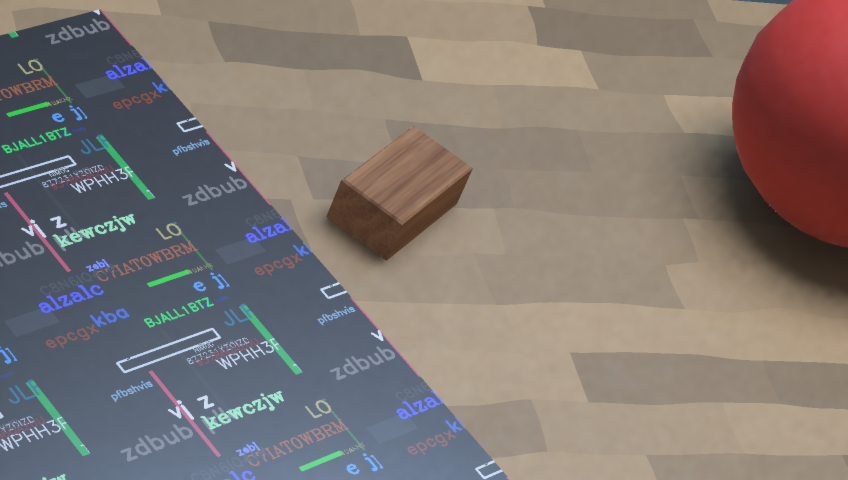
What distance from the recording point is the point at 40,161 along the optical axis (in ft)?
2.360

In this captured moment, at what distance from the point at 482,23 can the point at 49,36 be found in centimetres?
16.4

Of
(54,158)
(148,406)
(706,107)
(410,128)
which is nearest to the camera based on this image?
(148,406)

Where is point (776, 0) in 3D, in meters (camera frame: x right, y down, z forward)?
(0.134, -0.091, 1.073)

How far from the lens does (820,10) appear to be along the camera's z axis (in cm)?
81.2

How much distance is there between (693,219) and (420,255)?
9.5 centimetres

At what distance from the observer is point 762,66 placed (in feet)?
2.676

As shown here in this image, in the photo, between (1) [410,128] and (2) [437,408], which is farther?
(1) [410,128]

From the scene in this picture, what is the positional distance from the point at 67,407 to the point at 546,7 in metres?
0.277

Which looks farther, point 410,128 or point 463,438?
point 410,128

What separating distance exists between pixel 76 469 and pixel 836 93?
262 mm

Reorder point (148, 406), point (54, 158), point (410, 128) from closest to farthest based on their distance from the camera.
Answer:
point (148, 406)
point (54, 158)
point (410, 128)

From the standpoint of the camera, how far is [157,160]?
2.406ft

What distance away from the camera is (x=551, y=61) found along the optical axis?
86.6 cm

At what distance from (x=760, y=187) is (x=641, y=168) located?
0.038 metres

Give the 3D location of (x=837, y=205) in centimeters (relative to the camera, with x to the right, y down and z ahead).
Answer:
(11.8, -1.0, 80.7)

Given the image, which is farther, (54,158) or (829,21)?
(829,21)

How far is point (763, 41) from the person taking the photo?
822 mm

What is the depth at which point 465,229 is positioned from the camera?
0.798 metres

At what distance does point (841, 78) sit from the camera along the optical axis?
797 millimetres

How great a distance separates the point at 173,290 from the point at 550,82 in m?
0.196

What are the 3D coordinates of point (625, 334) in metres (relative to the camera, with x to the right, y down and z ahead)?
(0.056, 0.026, 0.788)

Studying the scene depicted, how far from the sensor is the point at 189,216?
72.2cm
